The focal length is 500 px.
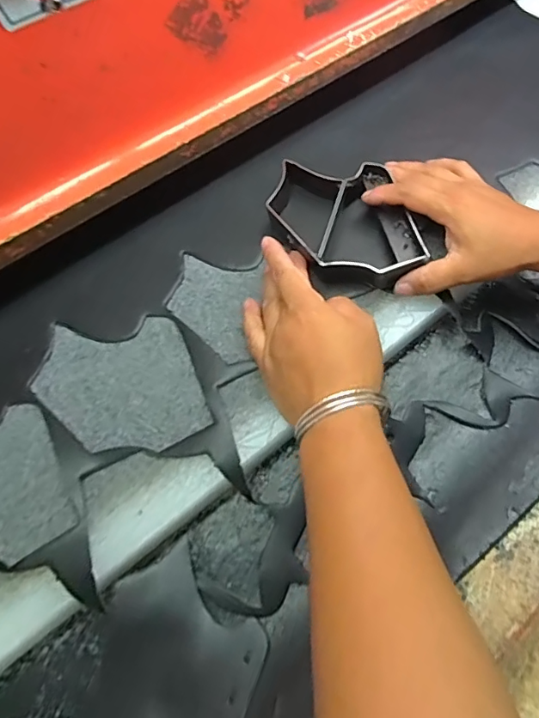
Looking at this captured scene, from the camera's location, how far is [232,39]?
1.189 feet

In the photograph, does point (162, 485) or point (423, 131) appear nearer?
point (162, 485)

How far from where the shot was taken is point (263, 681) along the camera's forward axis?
0.379 metres

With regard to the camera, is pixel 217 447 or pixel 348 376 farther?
pixel 217 447

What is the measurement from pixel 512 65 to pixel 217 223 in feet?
1.209

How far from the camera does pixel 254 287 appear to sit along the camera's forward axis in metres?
0.430

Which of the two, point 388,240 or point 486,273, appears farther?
point 388,240

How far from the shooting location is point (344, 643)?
0.828ft

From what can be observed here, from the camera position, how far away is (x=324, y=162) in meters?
0.461

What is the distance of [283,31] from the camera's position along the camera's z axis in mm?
380

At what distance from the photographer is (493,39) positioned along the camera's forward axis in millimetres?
464

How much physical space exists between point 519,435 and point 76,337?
35.5cm

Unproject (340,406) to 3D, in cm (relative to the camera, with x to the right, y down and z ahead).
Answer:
(4.8, 2.4, 33.2)

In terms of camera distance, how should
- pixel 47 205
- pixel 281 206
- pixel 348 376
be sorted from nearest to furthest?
pixel 348 376, pixel 47 205, pixel 281 206

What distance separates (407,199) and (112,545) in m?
0.316

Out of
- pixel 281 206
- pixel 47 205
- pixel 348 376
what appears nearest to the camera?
pixel 348 376

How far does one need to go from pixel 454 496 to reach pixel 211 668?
18.7cm

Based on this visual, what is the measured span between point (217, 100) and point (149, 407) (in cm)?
25.4

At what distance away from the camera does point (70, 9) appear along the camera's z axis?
28.8 centimetres

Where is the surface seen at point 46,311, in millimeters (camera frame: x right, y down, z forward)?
(-174, -50, 444)

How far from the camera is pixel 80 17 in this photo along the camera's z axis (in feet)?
0.973

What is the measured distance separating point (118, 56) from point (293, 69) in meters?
0.153

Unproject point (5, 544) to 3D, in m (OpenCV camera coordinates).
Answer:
(-0.162, 0.104, 0.402)
